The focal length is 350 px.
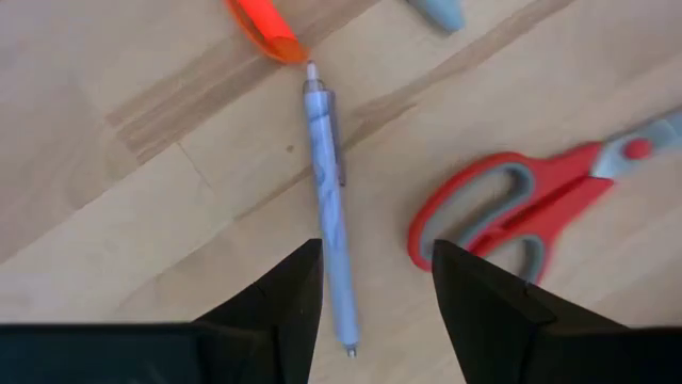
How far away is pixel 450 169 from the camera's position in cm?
16.8

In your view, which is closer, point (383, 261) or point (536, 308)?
point (536, 308)

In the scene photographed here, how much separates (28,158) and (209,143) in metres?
0.09

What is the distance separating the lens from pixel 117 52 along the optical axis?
0.505ft

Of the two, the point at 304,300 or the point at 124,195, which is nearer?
the point at 304,300

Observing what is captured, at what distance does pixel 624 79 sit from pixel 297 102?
0.513 ft

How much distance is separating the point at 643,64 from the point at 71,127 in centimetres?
27.1

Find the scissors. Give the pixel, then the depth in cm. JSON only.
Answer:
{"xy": [501, 208], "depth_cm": 16.6}

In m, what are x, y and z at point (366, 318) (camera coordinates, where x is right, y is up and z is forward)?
(0.012, -0.065, 0.180)

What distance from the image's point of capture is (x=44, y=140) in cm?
15.9

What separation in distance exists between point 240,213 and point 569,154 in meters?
0.16

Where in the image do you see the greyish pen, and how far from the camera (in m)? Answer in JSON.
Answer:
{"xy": [328, 192], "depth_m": 0.160}

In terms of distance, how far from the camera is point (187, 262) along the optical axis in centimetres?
17.2

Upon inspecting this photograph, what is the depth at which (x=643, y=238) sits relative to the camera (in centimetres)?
17.7

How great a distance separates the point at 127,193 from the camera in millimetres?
165

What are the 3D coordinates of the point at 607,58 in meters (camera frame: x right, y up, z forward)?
(0.126, 0.064, 0.161)

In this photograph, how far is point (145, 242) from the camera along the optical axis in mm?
169

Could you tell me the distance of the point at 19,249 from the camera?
16.7 cm
